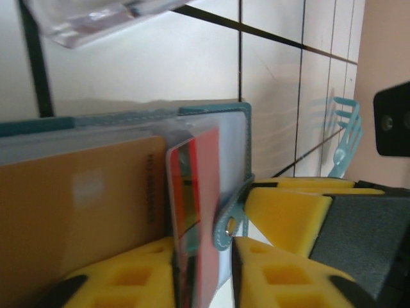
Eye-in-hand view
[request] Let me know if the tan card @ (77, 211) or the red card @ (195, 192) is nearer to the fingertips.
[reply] The red card.
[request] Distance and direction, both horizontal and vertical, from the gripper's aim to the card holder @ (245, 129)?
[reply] Right by 2.2 centimeters, then up by 2.2 centimeters.
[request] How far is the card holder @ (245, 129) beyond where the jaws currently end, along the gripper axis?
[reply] 6.6 centimeters.
